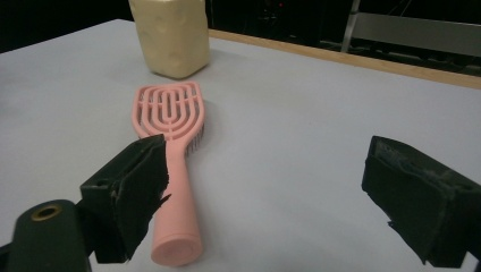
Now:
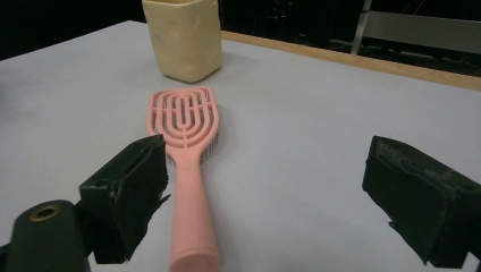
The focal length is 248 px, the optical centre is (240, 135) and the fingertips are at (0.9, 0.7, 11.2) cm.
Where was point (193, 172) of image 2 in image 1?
[177, 163]
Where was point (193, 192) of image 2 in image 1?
[177, 181]
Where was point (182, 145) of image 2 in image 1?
[167, 138]
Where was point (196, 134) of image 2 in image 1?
[182, 127]
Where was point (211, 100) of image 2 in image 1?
[197, 94]
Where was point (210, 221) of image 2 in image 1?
[193, 210]
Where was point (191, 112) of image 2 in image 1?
[177, 106]
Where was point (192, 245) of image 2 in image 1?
[174, 231]
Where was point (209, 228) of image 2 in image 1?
[192, 216]
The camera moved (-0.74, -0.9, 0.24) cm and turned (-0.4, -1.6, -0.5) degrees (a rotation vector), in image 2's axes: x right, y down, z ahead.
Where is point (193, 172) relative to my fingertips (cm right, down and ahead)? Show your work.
Same point in image 1: (177, 163)
Lens distortion: small
With the camera's turn undone = (177, 163) rotated by (0.4, 1.6, 0.5) degrees = (184, 161)
Shift in y = 161 − 172 = -11 px
Pixels from centre = 161 − 135 = 26 px
Depth = (focal length × move down − pixels from centre × move ahead) / shift = (248 × (-0.9) − 26 × 0.24) / (-11) = (-223.2 − 6.24) / (-11) = -229.44 / (-11) = 20.9 cm
Right of the camera = (x − centre x) × depth / focal length = (193 − 240) × 20.9 / 248 = -4.0 cm
Down from the camera = (y − centre y) × depth / focal length = (172 − 135) × 20.9 / 248 = 3.1 cm
From the fingertips = (right, down, depth) − fingertips = (-4.0, 3.1, 20.9) − (0.9, 0.7, 11.2) = (-4.9, 2.4, 9.7) cm
Between the fingers? no
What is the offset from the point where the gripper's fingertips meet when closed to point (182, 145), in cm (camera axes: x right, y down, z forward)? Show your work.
Same point in image 1: (167, 138)
Lens distortion: small
With the camera's turn undone = (167, 138) rotated by (0.4, 1.6, 0.5) degrees = (174, 136)
Shift in y = 136 − 145 = -9 px, too small to triangulate
Depth ≈ 23.2 cm
Right of the camera = (x − centre x) × depth / focal length = (182 − 240) × 23.2 / 248 = -5.4 cm
Down from the camera = (y − centre y) × depth / focal length = (145 − 135) × 23.2 / 248 = 0.9 cm
From the fingertips = (right, down, depth) − fingertips = (-5.4, 0.9, 23.2) − (0.9, 0.7, 11.2) = (-6.3, 0.2, 12.0) cm
Between the fingers? no
